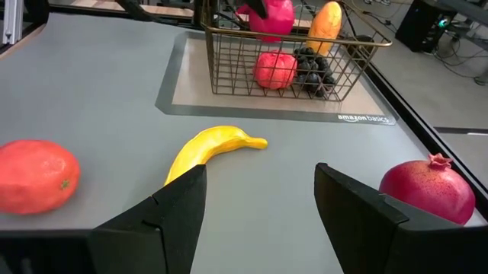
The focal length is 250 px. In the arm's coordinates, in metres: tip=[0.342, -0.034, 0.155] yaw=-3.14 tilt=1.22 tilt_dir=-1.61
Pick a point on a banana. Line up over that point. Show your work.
Banana: at (210, 148)
Going straight down, the gripper lands: below the image
Offset right in the image ≈ -0.037 m
Offset up in the image ≈ 0.141 m
Image right, in the arm's axes = (cos(yaw), sin(yaw)) = (cos(-3.14), sin(-3.14)) = (-1.000, -0.002)
Image up, in the arm's axes = (-sin(yaw), cos(yaw)) = (0.002, -1.000)
Move = offset right * image right + offset up * image up = -0.037 * (-1.000, -0.002) + 0.141 * (0.002, -1.000) = (0.037, -0.141) m
Goal = tip + move = (0.342, -0.034) + (0.037, -0.141) = (0.379, -0.175) m
Length of the move = sqrt(0.037^2 + (-0.141)^2) = 0.146 m
Lined up before the move (within 0.02 m)? 0.146 >= 0.02, so no
